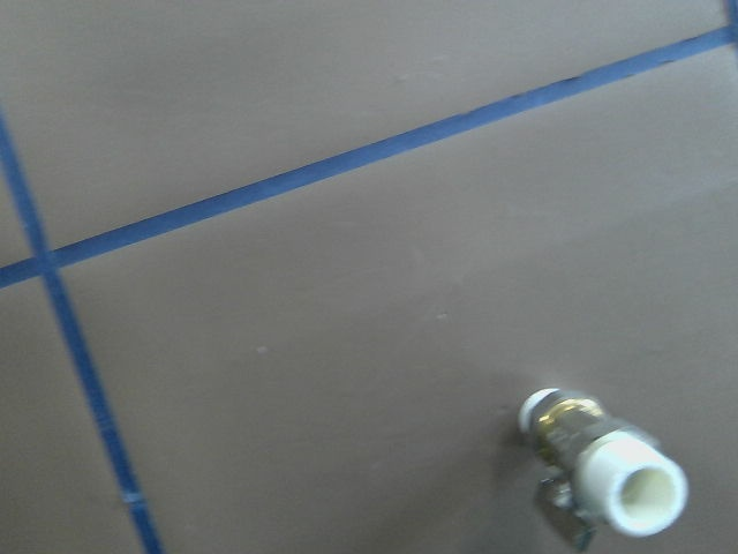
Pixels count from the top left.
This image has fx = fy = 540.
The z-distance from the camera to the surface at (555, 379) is 30.6 centimetres.
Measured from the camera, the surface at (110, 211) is 28.2 centimetres away.
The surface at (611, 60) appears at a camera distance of 30.0 centimetres.
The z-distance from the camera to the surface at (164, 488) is 29.1 centimetres.
